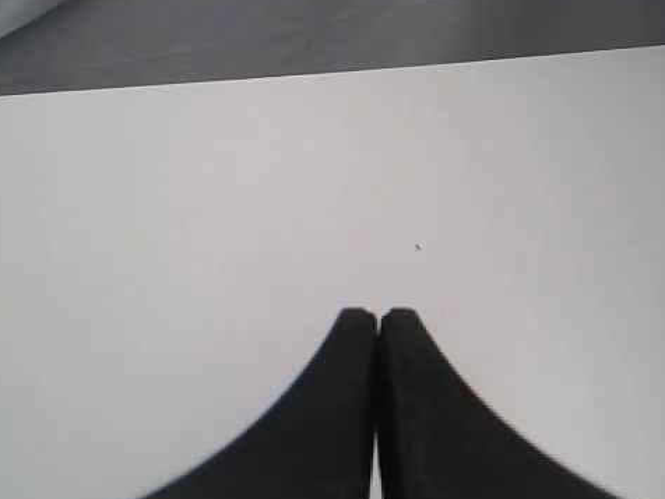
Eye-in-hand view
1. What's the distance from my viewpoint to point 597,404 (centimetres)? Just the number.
32.0
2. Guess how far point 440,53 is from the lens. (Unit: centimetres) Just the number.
100.0
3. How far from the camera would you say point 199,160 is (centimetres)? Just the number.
50.6
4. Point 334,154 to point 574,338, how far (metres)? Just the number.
0.224
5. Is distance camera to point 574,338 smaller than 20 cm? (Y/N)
N
